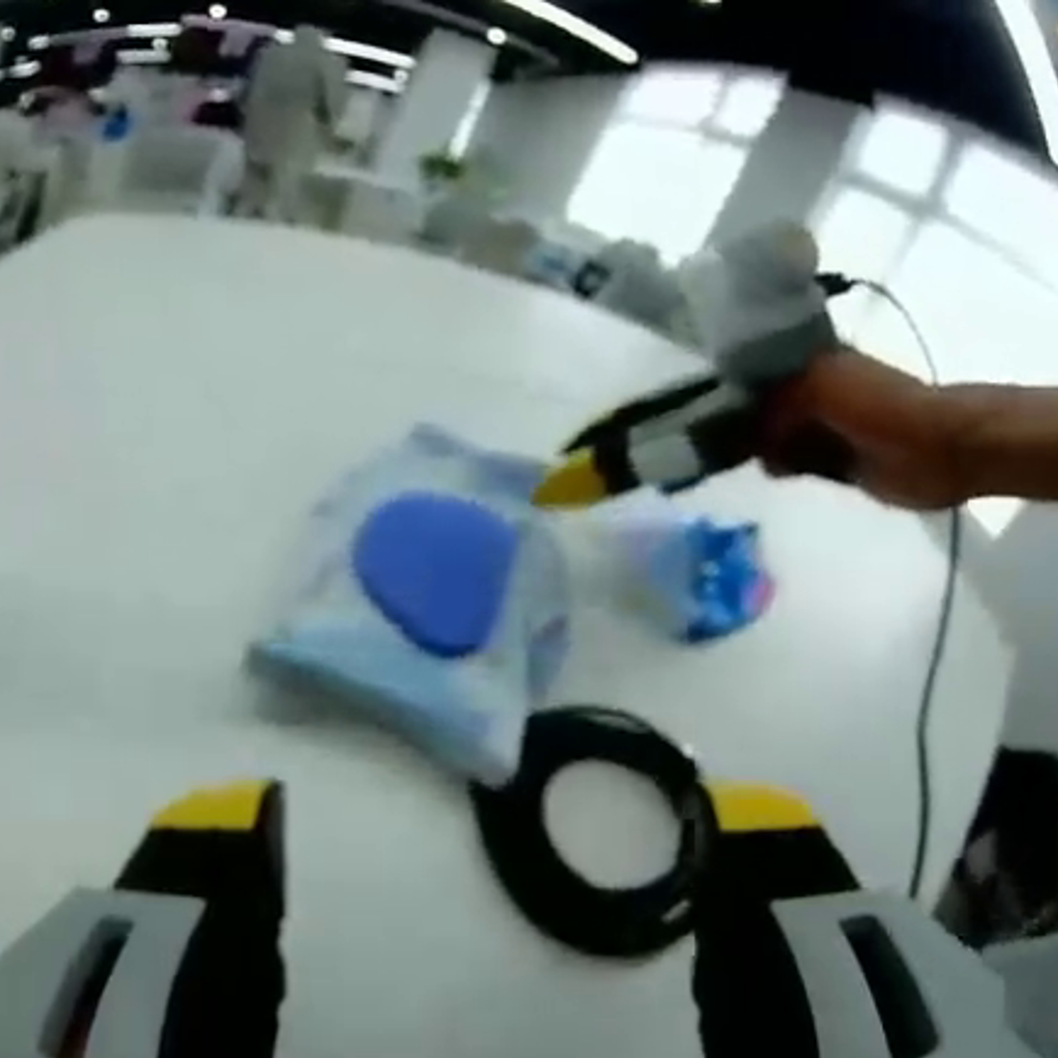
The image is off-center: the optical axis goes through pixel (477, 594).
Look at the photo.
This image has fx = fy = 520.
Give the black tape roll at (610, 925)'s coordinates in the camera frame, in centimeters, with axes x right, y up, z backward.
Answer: [4.4, -11.9, -14.2]
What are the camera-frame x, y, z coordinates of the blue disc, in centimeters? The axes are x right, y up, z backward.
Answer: [-2.3, 0.9, -23.6]
